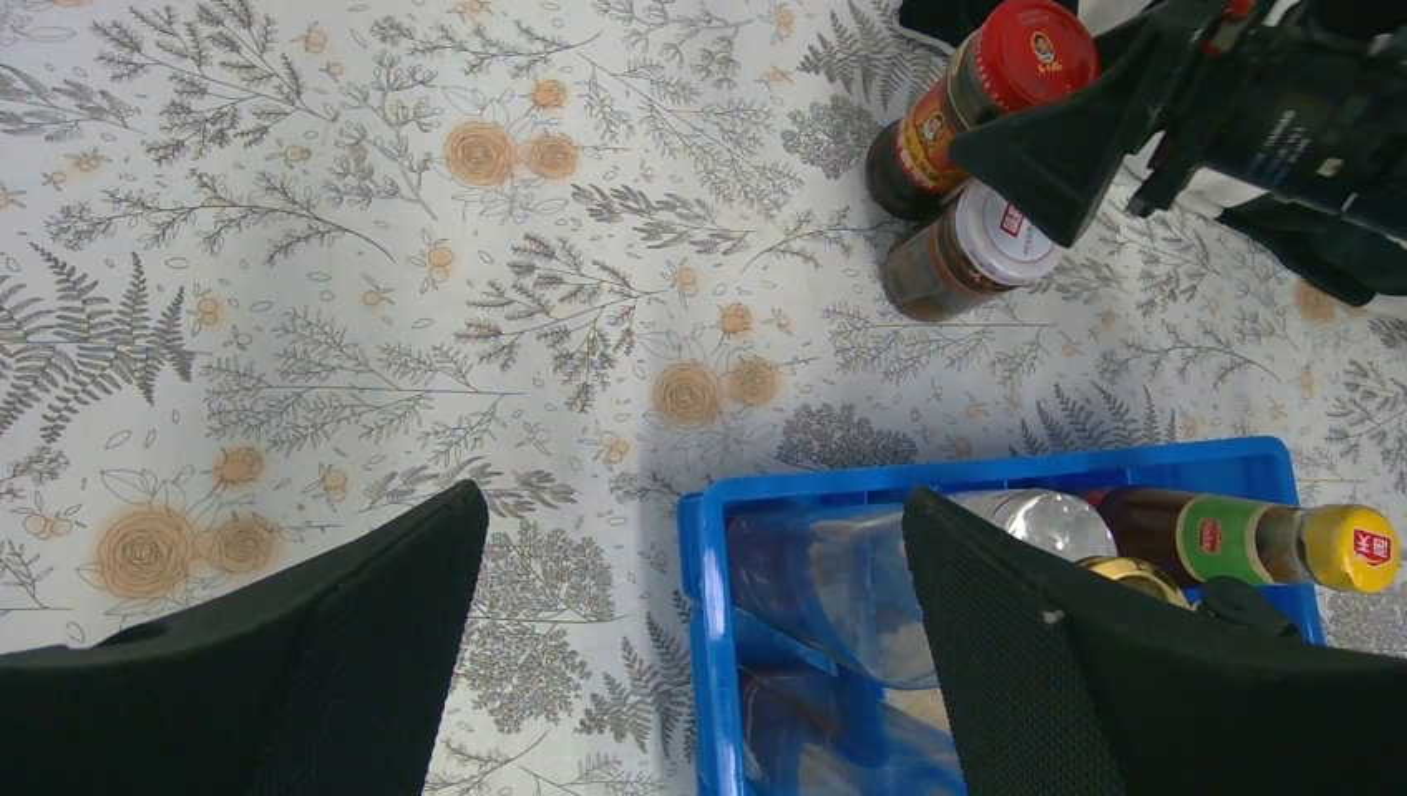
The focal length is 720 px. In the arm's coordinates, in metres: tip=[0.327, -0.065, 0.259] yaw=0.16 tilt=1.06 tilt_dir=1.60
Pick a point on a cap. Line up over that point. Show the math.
Cap: at (1351, 538)
Where the gripper would land: (591, 516)
Gap right in the image: about 0.262 m
Gap up in the image: about -0.010 m
Image right, in the arm's axes = (cos(yaw), sin(yaw)) = (cos(0.16), sin(0.16)) = (0.987, 0.159)
Image up, in the arm's axes = (-sin(yaw), cos(yaw)) = (-0.159, 0.987)
Move = gap right * image right + gap up * image up = 0.262 * (0.987, 0.159) + (-0.010) * (-0.159, 0.987) = (0.260, 0.032) m
Target = tip + move = (0.327, -0.065) + (0.260, 0.032) = (0.587, -0.033) m
Length of the move = sqrt(0.260^2 + 0.032^2) = 0.262 m
Lined up before moving (within 0.02 m)? 0.262 >= 0.02, so no
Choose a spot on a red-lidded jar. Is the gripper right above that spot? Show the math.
Red-lidded jar: at (1022, 62)
Where the gripper would land: (591, 516)
Gap right in the image: about 0.182 m
Gap up in the image: about 0.211 m
Image right, in the arm's axes = (cos(yaw), sin(yaw)) = (cos(0.16), sin(0.16)) = (0.987, 0.159)
Image up, in the arm's axes = (-sin(yaw), cos(yaw)) = (-0.159, 0.987)
Move = gap right * image right + gap up * image up = 0.182 * (0.987, 0.159) + 0.211 * (-0.159, 0.987) = (0.146, 0.237) m
Target = tip + move = (0.327, -0.065) + (0.146, 0.237) = (0.473, 0.172) m
Length of the move = sqrt(0.146^2 + 0.237^2) = 0.278 m
Lined up (within 0.02 m)? 0.278 >= 0.02, so no
